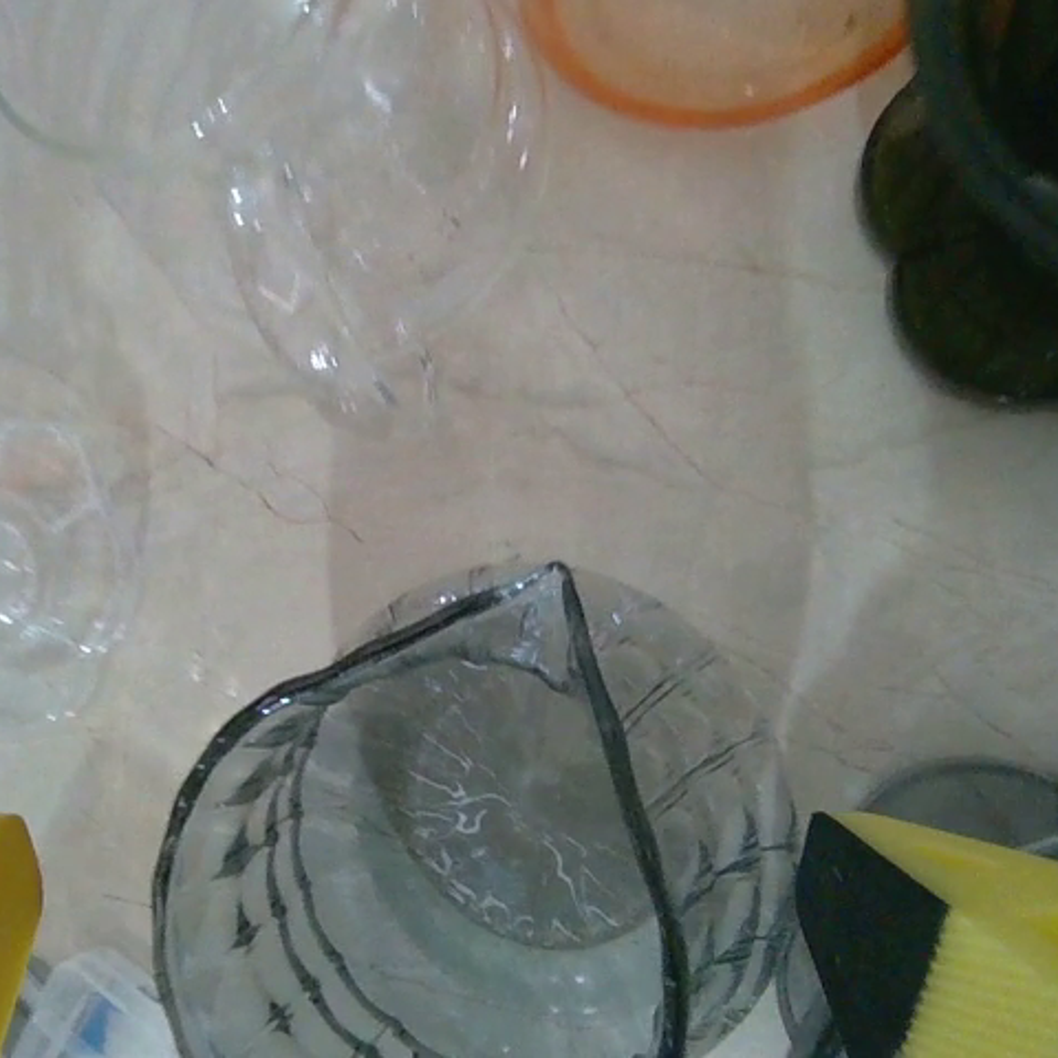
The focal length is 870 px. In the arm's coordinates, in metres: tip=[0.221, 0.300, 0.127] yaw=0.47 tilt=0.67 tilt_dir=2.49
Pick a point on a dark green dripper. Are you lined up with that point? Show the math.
Dark green dripper: at (1015, 221)
Spot straight below the gripper: (574, 750)
Gap right in the image: about 0.071 m
Gap up in the image: about 0.076 m
Image right, in the arm's axes = (cos(yaw), sin(yaw)) = (cos(0.47), sin(0.47)) = (0.892, 0.453)
Image up, in the arm's axes = (-sin(yaw), cos(yaw)) = (-0.453, 0.892)
Move = gap right * image right + gap up * image up = 0.071 * (0.892, 0.453) + 0.076 * (-0.453, 0.892) = (0.029, 0.100) m
Target = tip + move = (0.221, 0.300) + (0.029, 0.100) = (0.250, 0.400) m
Length of the move = sqrt(0.029^2 + 0.100^2) = 0.104 m
Lined up (within 0.02 m)? 0.104 >= 0.02, so no
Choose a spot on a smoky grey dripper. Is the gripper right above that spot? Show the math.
Smoky grey dripper: at (472, 814)
Spot straight below the gripper: (574, 750)
Gap right in the image: about -0.023 m
Gap up in the image: about -0.015 m
Image right, in the arm's axes = (cos(yaw), sin(yaw)) = (cos(0.47), sin(0.47)) = (0.892, 0.453)
Image up, in the arm's axes = (-sin(yaw), cos(yaw)) = (-0.453, 0.892)
Move = gap right * image right + gap up * image up = -0.023 * (0.892, 0.453) + (-0.015) * (-0.453, 0.892) = (-0.014, -0.024) m
Target = tip + move = (0.221, 0.300) + (-0.014, -0.024) = (0.207, 0.276) m
Length of the move = sqrt((-0.014)^2 + (-0.024)^2) = 0.028 m
Lined up (within 0.02 m)? 0.028 >= 0.02, so no
